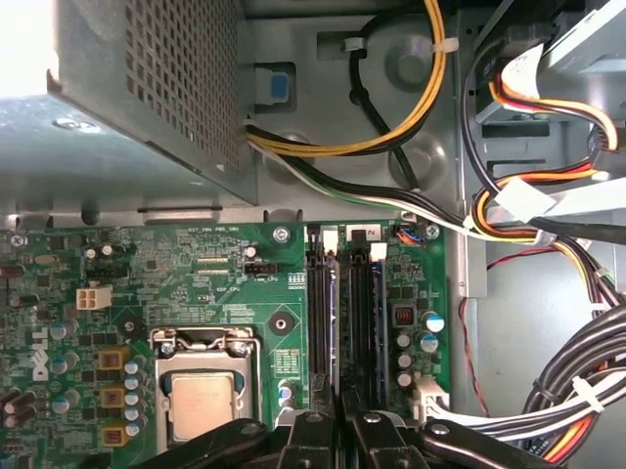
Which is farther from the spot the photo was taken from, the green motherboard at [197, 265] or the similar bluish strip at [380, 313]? the green motherboard
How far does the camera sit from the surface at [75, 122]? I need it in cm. roughly 6.1 centimeters
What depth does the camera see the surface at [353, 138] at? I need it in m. roughly 0.199 meters
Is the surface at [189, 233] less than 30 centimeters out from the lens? yes
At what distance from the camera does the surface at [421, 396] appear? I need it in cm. roughly 16.5 centimeters
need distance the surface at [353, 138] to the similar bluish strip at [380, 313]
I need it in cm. roughly 9.0 centimeters
